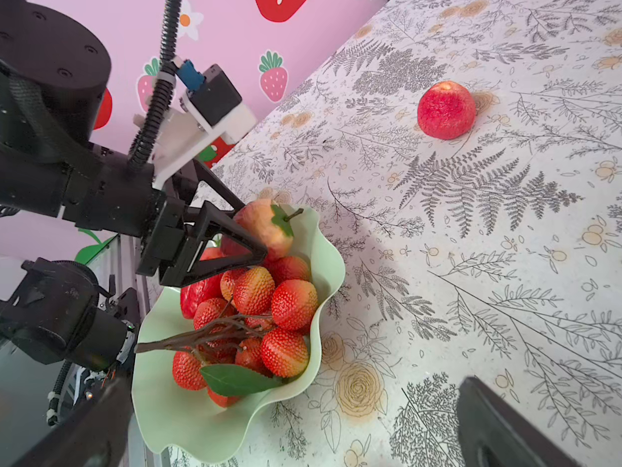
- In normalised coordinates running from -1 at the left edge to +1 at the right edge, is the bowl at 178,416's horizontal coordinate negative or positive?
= negative
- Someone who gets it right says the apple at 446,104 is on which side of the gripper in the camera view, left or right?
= right
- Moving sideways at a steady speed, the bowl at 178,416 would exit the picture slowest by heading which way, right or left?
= right
